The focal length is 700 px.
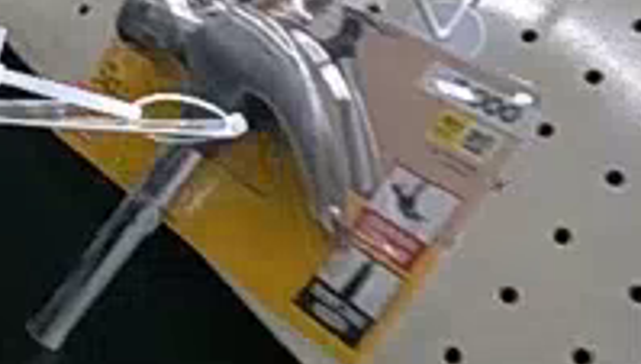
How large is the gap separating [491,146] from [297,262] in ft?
0.200

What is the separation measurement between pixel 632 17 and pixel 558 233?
93 mm

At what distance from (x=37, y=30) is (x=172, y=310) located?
0.535 feet

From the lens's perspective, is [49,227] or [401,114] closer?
[401,114]

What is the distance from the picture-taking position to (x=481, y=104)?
203 mm

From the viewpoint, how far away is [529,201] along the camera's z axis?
0.276 m

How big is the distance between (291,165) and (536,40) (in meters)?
0.139

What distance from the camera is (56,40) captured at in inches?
13.13

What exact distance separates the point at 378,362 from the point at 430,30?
12.9 centimetres

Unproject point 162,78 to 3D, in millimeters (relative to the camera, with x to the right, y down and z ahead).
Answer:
(-54, -35, 231)

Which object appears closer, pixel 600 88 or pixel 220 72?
pixel 220 72

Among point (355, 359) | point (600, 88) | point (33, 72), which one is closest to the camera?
point (355, 359)

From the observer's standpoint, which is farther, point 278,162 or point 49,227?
point 49,227

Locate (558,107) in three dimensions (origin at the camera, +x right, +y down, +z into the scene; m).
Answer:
(0.090, -0.029, 0.285)

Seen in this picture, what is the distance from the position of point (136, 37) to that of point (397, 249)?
0.347ft

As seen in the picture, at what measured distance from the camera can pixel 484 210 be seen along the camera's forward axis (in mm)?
277

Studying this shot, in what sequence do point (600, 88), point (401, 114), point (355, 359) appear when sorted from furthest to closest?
point (600, 88)
point (401, 114)
point (355, 359)

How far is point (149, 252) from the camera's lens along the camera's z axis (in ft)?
0.962

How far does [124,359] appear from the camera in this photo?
0.929 feet

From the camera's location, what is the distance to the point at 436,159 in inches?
7.89

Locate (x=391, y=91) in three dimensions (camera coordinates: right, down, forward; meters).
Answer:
(0.020, -0.027, 0.211)

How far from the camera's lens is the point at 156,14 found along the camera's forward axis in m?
0.218

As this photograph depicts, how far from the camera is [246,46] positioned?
198 mm
